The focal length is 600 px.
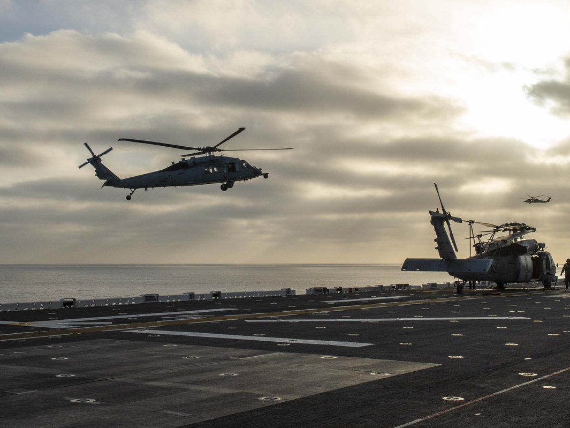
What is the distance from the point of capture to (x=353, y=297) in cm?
4556

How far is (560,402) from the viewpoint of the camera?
10896mm

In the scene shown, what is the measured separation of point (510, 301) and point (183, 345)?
89.5 feet

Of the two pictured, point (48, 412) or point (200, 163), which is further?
point (200, 163)

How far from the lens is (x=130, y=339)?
20207 millimetres

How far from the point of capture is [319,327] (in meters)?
23.7

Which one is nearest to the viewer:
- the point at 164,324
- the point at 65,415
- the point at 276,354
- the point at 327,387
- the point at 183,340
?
the point at 65,415

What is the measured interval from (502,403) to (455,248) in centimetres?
3894

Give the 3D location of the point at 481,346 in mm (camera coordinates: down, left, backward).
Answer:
(4036, -5997, -18226)

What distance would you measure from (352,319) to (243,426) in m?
18.1

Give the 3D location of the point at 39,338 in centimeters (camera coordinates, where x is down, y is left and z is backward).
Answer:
(431, 851, -2084)

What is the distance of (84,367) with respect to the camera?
1486 cm

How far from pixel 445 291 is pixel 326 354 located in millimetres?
39895

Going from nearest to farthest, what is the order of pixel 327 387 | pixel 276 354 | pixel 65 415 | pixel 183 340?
pixel 65 415, pixel 327 387, pixel 276 354, pixel 183 340

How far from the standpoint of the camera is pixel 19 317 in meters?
29.1

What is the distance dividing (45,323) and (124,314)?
4.96 metres

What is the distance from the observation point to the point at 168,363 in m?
15.3

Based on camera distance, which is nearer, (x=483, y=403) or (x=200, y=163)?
(x=483, y=403)

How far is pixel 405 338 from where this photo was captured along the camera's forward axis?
66.9ft

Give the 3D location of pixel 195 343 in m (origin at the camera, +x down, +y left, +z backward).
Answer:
(4.15, 2.87, -19.21)

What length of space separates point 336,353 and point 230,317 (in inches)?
487

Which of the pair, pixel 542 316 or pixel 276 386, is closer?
pixel 276 386

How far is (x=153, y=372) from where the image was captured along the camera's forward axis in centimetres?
1422
